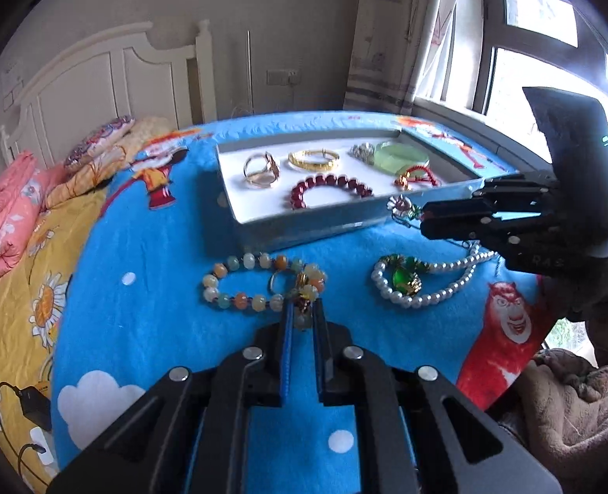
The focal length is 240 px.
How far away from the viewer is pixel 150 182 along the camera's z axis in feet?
0.849

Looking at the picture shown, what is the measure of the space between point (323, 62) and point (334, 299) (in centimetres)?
127.4

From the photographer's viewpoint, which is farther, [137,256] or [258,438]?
[137,256]

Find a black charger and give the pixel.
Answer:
(33, 405)

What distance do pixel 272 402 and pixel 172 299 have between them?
110 mm

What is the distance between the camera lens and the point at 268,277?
15.8cm

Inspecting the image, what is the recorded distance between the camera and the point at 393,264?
0.548 feet

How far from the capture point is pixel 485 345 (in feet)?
0.384

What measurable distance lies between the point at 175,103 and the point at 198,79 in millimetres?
162

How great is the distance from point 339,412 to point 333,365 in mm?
47

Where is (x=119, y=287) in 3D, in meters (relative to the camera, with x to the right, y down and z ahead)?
(-0.142, 0.031, 0.144)

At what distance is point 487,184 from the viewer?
6.16 inches

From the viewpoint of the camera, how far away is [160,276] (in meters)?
0.154

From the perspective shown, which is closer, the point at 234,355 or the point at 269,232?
the point at 234,355

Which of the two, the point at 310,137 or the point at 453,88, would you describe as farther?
the point at 453,88

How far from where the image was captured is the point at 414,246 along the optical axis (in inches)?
7.22

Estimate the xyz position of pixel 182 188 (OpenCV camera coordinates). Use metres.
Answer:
(-0.139, -0.066, 0.244)

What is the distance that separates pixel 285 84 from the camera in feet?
3.300
